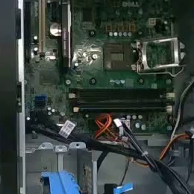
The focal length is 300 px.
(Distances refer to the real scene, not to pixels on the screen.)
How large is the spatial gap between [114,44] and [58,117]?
142mm

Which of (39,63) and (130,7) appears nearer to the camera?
(39,63)

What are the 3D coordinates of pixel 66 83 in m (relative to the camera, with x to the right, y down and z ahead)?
(-0.046, -0.020, 0.456)

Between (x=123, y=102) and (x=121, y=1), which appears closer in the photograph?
(x=123, y=102)

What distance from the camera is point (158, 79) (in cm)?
48.5

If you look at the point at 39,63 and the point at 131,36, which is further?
the point at 131,36

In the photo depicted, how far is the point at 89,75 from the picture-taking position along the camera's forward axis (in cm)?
46.6

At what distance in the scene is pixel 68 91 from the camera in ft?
1.444

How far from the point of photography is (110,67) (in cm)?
47.3

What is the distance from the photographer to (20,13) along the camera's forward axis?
305 millimetres

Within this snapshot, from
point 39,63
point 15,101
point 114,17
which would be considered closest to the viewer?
point 15,101

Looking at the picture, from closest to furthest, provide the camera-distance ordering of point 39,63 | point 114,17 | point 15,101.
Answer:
1. point 15,101
2. point 39,63
3. point 114,17

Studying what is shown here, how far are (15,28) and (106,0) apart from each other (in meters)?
0.224

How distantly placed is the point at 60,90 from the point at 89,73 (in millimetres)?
51

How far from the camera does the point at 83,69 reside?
0.465m

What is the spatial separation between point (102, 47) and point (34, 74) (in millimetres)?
113

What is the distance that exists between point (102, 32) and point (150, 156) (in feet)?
0.662

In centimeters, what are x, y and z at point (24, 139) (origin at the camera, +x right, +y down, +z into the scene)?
(-7.3, 4.2, 29.0)

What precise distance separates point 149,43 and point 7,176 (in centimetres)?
31.4

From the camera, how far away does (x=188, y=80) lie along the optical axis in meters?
0.504

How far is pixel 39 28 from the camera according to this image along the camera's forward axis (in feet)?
1.472

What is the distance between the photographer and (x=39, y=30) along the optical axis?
1.470ft

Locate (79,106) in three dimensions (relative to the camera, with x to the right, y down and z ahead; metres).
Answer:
(-0.026, 0.014, 0.442)
